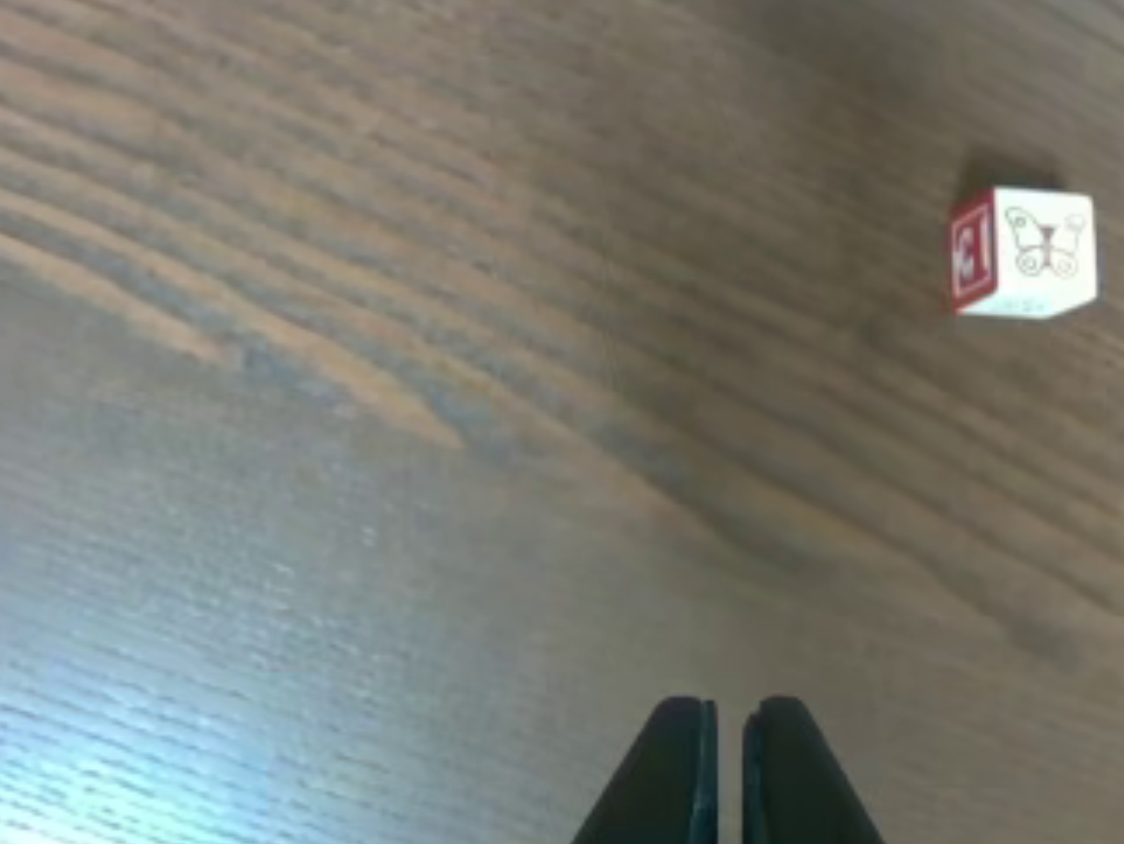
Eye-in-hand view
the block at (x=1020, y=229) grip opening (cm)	4.0
